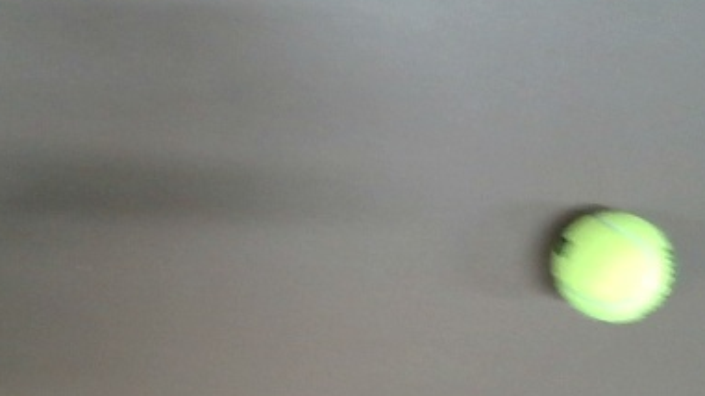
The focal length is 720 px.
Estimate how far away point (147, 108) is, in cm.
43.2
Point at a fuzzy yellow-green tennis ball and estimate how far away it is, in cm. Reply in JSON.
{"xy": [613, 259], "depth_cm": 42.5}
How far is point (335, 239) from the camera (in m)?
0.465
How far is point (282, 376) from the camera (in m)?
0.495
